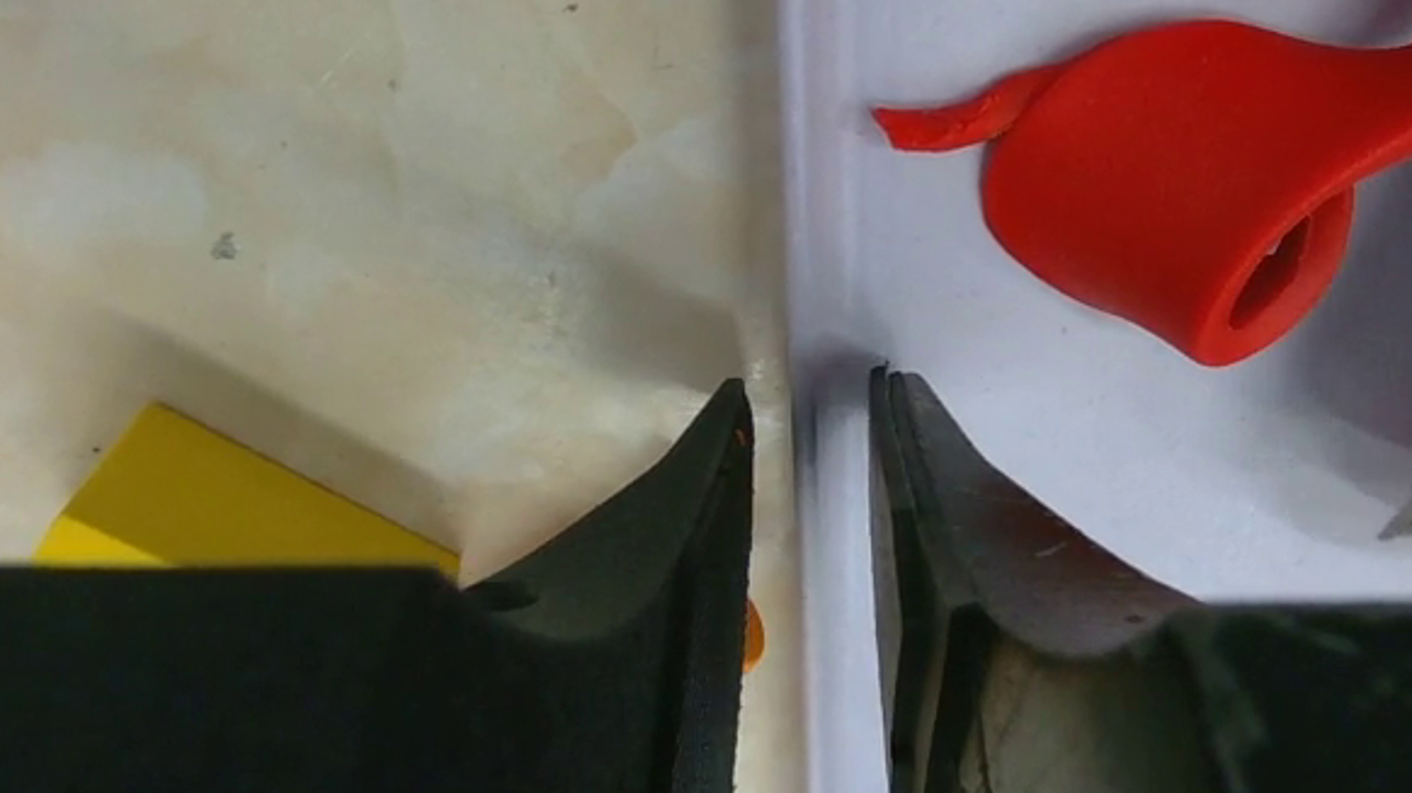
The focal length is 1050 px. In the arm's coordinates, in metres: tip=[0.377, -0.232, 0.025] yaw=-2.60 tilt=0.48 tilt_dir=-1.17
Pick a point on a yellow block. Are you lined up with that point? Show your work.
Yellow block: pixel (183, 505)
Spot straight below the gripper: (822, 382)
Gap right in the picture ~ -0.084 m
Gap up in the picture ~ -0.006 m
Picture right, in the arm's axes = (cos(yaw), sin(yaw)) = (cos(-2.60), sin(-2.60)) = (-0.857, -0.516)
Picture up, in the arm's axes = (-sin(yaw), cos(yaw)) = (0.516, -0.857)
Move = gap right * picture right + gap up * picture up = -0.084 * (-0.857, -0.516) + (-0.006) * (0.516, -0.857) = (0.069, 0.048) m
New position = tip + move = (0.377, -0.232) + (0.069, 0.048) = (0.446, -0.184) m
Distance to move = sqrt(0.069**2 + 0.048**2) = 0.084 m
Lined up (within 0.02 m)? 0.084 >= 0.02, so no
